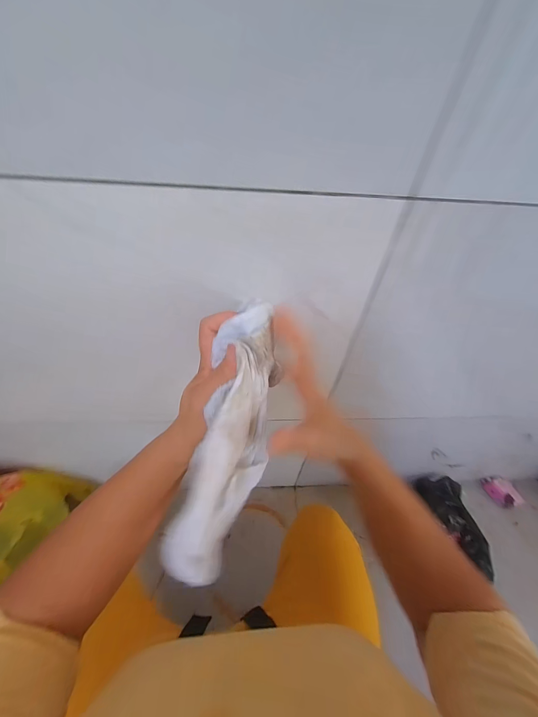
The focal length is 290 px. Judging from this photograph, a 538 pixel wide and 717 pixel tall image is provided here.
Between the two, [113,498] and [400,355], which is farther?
[400,355]

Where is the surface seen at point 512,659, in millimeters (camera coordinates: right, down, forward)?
(179, 221, 211)

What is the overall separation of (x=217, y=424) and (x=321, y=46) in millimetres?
1268

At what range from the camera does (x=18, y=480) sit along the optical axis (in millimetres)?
605

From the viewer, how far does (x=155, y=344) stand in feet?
1.883

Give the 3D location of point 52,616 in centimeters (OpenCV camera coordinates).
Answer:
(-16.7, 19.8, 22.1)

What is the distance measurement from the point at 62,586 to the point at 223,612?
61.9cm

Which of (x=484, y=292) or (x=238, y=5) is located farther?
(x=484, y=292)

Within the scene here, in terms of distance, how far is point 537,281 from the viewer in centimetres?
126.0

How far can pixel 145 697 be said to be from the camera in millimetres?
185

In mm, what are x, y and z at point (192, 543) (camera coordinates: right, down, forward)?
(-52, 125, 194)

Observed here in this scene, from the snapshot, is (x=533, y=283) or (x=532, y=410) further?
(x=533, y=283)

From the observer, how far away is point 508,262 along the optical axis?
4.638 ft

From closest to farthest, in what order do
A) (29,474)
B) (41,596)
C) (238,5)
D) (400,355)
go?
(41,596), (29,474), (238,5), (400,355)

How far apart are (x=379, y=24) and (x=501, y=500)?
4.882ft

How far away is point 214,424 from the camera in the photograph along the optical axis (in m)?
0.202

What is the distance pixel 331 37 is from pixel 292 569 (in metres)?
1.442

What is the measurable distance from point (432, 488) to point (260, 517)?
48.2 centimetres

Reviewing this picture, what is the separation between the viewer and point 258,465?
0.901 feet

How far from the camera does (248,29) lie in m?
0.896

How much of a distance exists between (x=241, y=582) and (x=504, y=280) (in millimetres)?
1690

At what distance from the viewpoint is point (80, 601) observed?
0.762 feet

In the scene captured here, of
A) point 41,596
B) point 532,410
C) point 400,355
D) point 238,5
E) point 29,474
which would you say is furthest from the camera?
point 400,355
